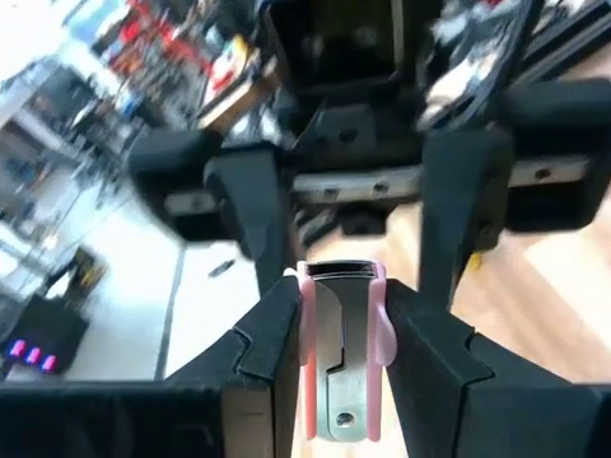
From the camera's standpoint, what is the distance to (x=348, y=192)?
0.170 m

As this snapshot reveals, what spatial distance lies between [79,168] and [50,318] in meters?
2.368

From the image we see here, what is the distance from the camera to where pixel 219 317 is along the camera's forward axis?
1.676ft

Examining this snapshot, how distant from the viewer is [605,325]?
1.014 feet

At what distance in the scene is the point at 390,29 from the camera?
14.4cm

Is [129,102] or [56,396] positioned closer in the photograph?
[56,396]

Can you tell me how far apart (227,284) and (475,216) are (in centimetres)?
45.3

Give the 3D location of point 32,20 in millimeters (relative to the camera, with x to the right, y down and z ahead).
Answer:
(-2761, -2106, 4173)

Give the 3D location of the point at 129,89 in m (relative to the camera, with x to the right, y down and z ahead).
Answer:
(-1.994, -1.578, 4.674)

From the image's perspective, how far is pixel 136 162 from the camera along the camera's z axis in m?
0.168

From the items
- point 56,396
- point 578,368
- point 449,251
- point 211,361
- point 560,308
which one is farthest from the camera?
point 560,308

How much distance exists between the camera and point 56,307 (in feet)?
10.424

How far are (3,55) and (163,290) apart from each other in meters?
3.283

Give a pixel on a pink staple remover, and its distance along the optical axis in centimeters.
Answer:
(343, 350), 10.4 centimeters

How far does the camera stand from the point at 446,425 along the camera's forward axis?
0.067 meters

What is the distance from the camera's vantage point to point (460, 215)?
0.441 feet

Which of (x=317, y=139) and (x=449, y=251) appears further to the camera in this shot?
(x=317, y=139)

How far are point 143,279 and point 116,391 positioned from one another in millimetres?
3496
